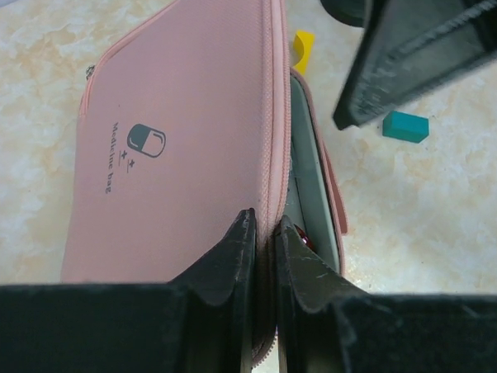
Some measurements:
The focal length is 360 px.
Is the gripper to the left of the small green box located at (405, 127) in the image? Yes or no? yes
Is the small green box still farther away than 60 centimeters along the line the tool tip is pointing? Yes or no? no
